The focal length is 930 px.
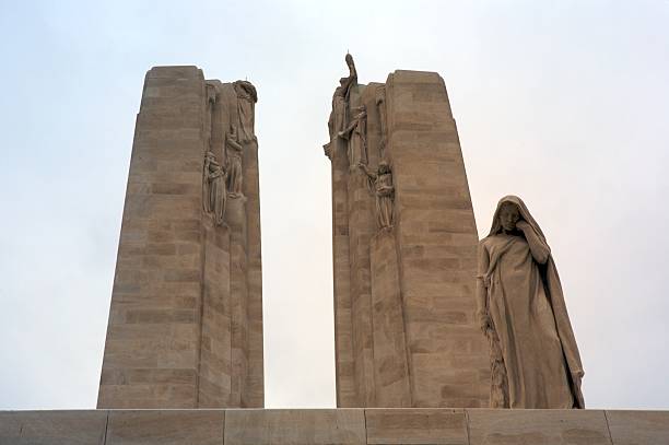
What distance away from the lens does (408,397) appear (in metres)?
15.3

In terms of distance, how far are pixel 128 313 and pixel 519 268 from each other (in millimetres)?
7532

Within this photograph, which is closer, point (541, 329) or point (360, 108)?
point (541, 329)

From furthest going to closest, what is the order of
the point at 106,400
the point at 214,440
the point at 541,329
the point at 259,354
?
the point at 259,354, the point at 106,400, the point at 541,329, the point at 214,440

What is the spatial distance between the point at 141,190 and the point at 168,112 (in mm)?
1985

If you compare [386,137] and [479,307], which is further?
[386,137]

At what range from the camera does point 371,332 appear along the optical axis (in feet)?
55.8

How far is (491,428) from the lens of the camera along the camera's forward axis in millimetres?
8531

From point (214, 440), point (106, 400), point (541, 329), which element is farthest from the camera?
point (106, 400)

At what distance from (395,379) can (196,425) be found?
7959 mm

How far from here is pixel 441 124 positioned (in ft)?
60.0

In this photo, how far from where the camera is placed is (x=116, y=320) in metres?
15.4

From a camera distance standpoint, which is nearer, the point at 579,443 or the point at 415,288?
the point at 579,443

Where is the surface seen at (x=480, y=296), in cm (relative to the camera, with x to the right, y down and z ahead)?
(170, 86, 1077)

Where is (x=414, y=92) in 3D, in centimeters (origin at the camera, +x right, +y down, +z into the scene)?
(162, -263, 1872)

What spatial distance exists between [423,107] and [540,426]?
1075 cm

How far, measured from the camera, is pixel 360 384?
1691 cm

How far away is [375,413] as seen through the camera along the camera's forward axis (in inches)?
333

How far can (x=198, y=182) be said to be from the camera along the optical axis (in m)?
17.3

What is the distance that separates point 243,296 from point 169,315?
2488 mm

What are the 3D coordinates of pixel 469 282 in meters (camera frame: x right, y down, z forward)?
(2.36, 1.05, 16.17)

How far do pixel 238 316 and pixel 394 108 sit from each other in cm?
513

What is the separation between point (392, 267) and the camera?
1691 cm
